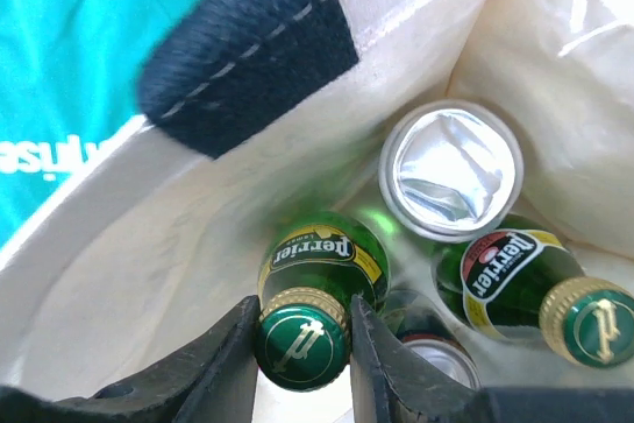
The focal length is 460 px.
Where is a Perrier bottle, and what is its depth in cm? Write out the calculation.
Position in the image: (512, 282)
Opposite edges: (511, 339), (569, 252)
Size in the image = √((569 - 511)² + (339 - 252)²) = 105 px
Physical size ≈ 4.5 cm
Distance = focal length · physical size / size in the image = 460 · 4.5 / 105 = 19.7 cm
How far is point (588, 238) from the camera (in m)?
0.233
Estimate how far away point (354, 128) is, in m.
0.172
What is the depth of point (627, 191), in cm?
16.3
